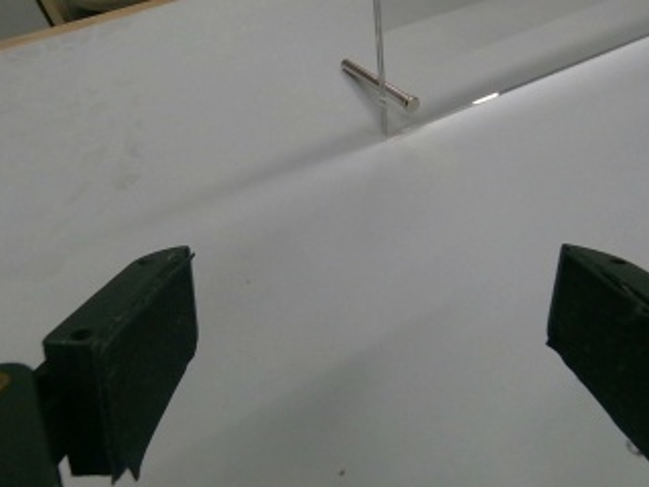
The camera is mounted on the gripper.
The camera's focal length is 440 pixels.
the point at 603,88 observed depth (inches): 9.4
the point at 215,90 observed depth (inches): 10.2
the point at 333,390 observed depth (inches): 5.8
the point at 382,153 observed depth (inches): 8.5
